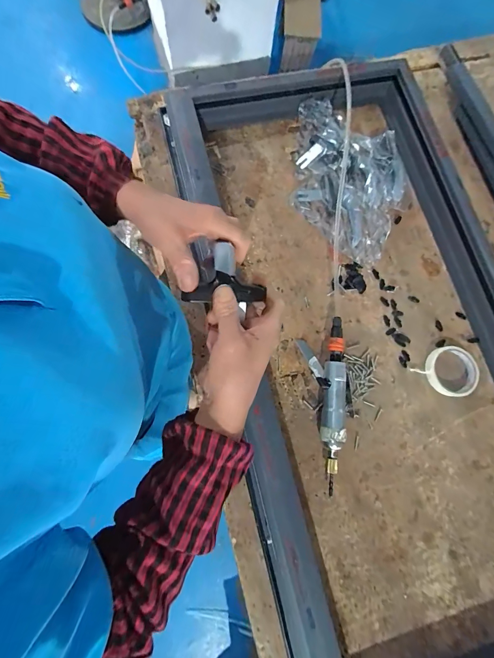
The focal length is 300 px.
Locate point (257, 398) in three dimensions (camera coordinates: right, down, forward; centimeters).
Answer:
(1.6, 10.8, 47.4)

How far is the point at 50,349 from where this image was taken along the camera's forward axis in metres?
0.195

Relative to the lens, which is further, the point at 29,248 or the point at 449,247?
the point at 449,247

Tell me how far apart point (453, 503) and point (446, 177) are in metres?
0.618

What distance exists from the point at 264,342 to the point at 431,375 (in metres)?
0.439

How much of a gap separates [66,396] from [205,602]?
1.401m

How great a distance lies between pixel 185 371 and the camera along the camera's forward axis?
0.445 m

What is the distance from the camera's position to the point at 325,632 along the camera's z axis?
42.4 centimetres

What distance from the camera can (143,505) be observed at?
0.902 feet

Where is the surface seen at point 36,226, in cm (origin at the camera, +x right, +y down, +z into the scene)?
(-15.3, -7.4, 21.3)

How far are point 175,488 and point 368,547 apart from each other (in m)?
0.416

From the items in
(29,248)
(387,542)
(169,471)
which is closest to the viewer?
(29,248)

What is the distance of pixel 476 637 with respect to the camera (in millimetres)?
498

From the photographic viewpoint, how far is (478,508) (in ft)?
1.761

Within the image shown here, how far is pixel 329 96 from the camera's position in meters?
0.670

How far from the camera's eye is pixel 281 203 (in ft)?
2.063

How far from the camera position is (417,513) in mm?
528

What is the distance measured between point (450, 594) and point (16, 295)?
724mm

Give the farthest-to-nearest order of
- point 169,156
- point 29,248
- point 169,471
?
point 169,156, point 169,471, point 29,248

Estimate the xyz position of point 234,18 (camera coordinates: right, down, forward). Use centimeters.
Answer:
(-5.3, -131.0, 122.9)

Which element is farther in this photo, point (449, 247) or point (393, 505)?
point (449, 247)

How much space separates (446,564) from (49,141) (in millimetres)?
811

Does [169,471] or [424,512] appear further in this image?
[424,512]
